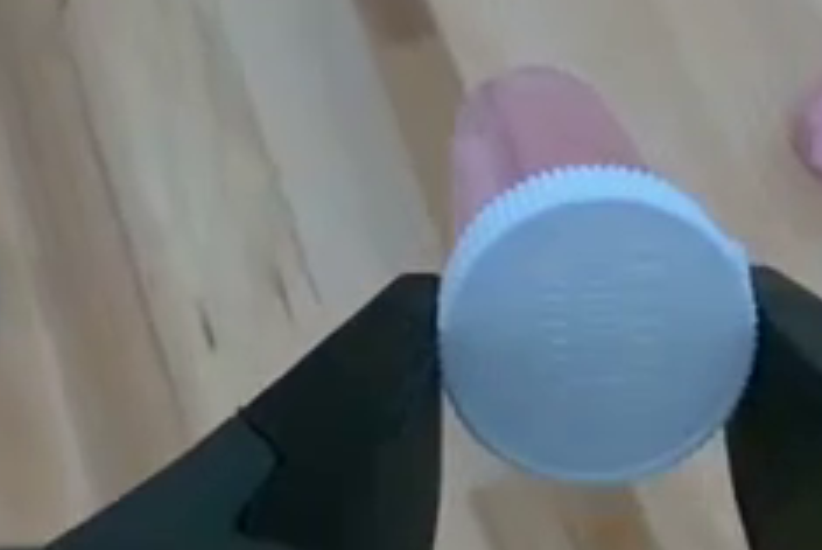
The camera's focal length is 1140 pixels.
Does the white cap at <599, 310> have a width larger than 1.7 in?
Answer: no
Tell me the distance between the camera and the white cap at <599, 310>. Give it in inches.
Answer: 3.7 in
